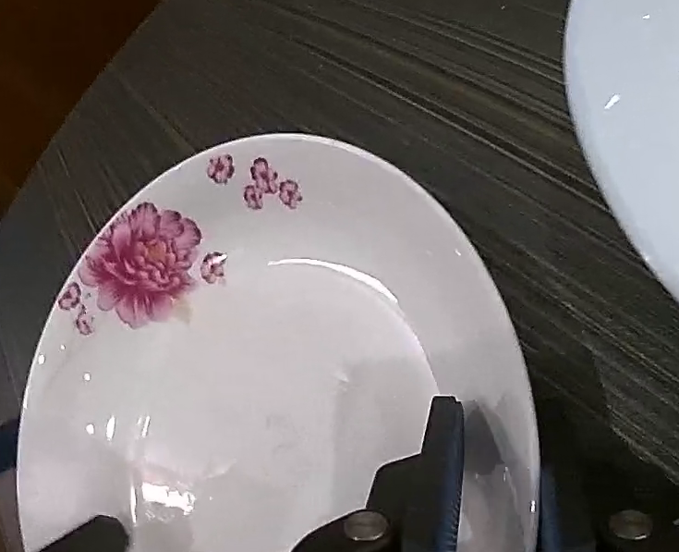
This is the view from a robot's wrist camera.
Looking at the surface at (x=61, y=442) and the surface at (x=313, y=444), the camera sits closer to the surface at (x=313, y=444).
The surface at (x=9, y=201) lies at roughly 0.85 meters from the camera.
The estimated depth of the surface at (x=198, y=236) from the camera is 0.19 meters.
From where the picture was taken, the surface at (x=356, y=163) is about 0.14 meters away.
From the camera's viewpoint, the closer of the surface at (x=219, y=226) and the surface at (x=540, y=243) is the surface at (x=540, y=243).
